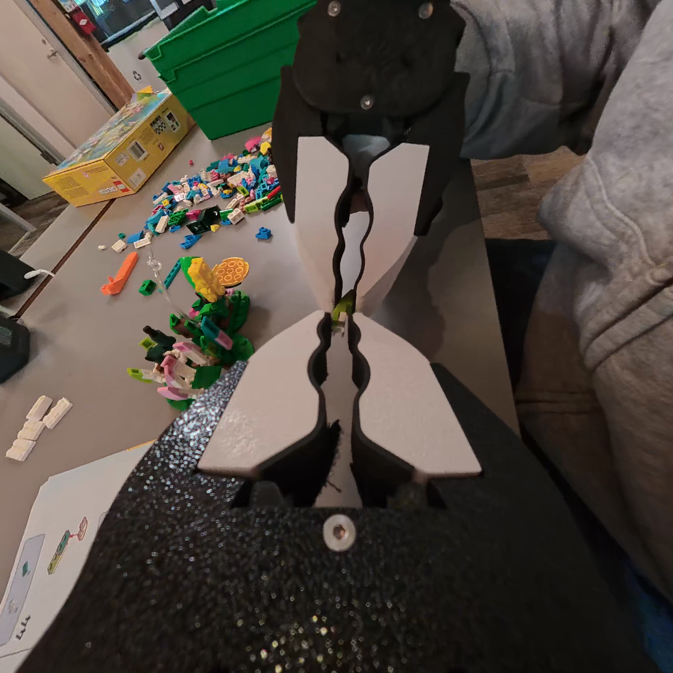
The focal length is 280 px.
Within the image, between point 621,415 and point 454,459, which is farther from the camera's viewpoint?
point 621,415

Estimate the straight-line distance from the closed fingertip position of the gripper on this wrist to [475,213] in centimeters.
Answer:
16.2

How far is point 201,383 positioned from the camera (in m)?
0.194

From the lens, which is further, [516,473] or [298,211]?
[298,211]

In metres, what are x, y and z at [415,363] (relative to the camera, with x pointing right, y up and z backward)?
(0.027, -0.009, -0.095)

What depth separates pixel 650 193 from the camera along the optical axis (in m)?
0.109

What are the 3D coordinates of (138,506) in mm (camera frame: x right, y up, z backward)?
(-39, -34, -56)

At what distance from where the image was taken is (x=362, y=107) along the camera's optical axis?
0.131 m

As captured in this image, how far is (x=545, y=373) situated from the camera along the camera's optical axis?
208 mm

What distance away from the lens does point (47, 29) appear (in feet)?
10.802

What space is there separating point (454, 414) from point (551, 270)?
0.779 ft

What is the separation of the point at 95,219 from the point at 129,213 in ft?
0.350

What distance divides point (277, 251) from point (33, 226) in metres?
4.421

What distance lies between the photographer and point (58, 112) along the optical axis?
11.093 feet

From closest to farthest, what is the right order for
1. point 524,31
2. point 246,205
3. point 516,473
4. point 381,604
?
point 381,604
point 516,473
point 524,31
point 246,205

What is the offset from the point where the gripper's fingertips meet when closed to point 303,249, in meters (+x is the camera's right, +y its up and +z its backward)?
(-0.018, 0.036, -0.004)

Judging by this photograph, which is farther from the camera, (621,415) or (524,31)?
(524,31)

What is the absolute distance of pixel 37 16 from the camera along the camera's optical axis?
3.208 meters

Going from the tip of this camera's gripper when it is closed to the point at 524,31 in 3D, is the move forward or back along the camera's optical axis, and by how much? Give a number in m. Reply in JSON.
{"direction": "forward", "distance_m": 0.039}

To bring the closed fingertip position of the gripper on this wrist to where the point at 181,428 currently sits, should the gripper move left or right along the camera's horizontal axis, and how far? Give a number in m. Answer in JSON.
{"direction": "left", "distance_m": 0.040}

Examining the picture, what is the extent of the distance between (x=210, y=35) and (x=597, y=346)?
0.557 m

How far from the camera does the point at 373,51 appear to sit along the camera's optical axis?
0.126 metres

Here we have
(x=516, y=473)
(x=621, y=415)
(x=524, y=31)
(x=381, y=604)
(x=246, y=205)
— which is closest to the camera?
(x=381, y=604)

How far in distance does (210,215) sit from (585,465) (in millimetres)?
422

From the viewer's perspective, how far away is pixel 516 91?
0.200 meters

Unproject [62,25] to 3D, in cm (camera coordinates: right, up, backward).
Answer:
(-226.5, 256.6, -233.2)

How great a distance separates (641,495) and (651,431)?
39mm
